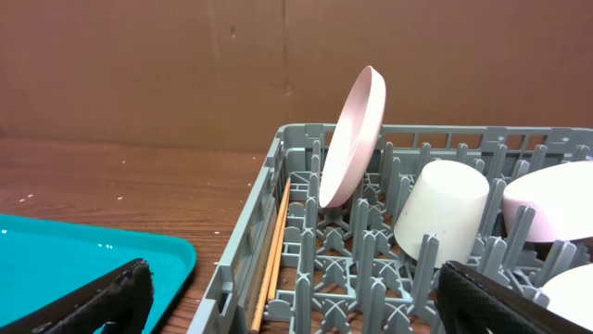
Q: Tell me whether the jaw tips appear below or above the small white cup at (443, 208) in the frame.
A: below
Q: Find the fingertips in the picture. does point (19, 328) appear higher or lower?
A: lower
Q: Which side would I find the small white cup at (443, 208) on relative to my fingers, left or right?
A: right
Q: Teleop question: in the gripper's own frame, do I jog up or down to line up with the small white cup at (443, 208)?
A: down
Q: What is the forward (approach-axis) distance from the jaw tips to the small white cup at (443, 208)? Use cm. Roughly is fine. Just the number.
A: 15
